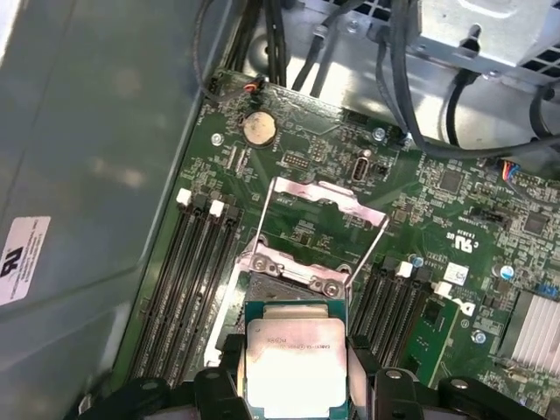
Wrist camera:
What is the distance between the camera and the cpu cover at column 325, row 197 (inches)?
8 inches

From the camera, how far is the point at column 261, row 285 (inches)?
8 inches

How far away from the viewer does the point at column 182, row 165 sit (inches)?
9 inches

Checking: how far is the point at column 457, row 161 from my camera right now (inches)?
8 inches

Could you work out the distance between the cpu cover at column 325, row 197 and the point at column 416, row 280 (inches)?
3 inches

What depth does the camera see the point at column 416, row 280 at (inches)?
8 inches

